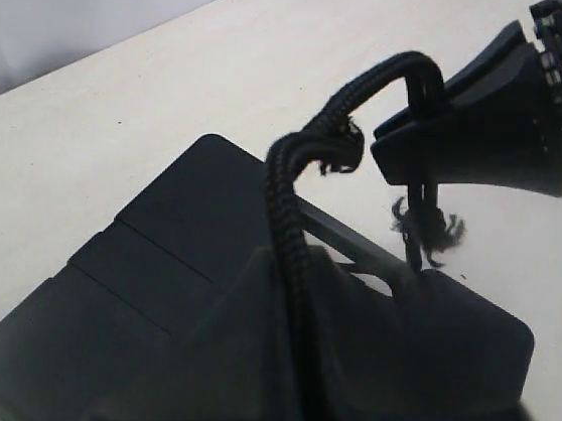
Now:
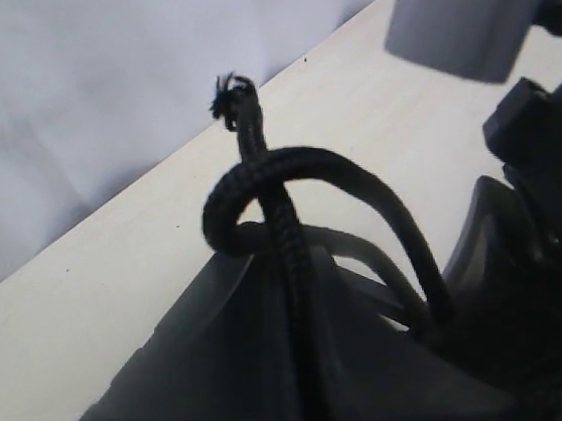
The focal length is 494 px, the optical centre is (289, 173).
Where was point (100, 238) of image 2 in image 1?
[26, 116]
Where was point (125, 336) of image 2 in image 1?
[58, 223]
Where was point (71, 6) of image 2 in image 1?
out of view
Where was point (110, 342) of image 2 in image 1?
[40, 226]
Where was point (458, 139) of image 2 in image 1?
[397, 103]
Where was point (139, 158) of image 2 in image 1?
[79, 41]
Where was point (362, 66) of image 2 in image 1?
[318, 9]
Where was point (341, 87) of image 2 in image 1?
[297, 24]
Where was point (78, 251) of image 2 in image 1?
out of view
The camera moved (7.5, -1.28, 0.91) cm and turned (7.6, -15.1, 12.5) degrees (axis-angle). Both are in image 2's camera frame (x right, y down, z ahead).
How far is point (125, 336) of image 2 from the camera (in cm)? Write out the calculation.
Same point in image 1: (58, 223)
Lens distortion: small
Corrected for the turn = (58, 223) rotated by (-7.6, 15.1, -12.5) degrees = (219, 317)
Shift in x = 219 - 125 = 94 px
Pixels from centre = 219 - 289 = -70 px
Depth = (focal length * move right - pixels from centre * move ahead) / shift = (494 * 7.5 - (-70) * 0.91) / 94 = (3705 - (-63.7)) / 94 = 3768.7 / 94 = 40.1 cm
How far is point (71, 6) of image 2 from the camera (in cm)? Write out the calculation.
Same point in image 1: out of view, so can't triangulate
Depth by eye ≈ 42.5 cm
